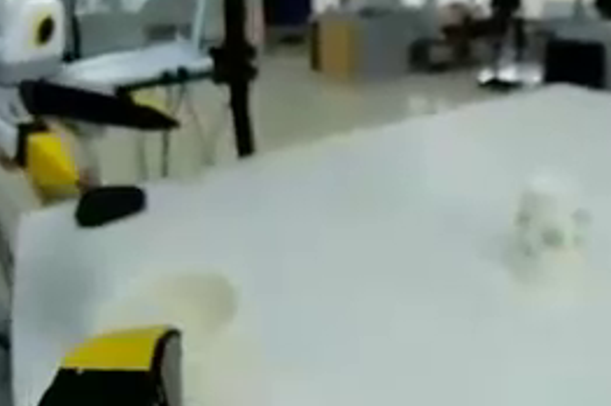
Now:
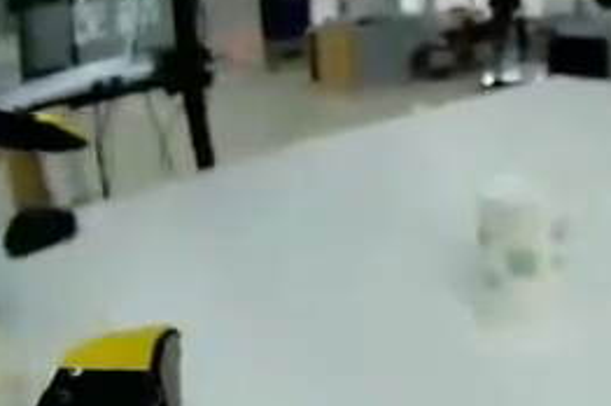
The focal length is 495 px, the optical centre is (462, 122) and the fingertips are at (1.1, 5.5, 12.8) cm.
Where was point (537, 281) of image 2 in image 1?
[546, 281]
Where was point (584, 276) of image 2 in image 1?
[587, 279]
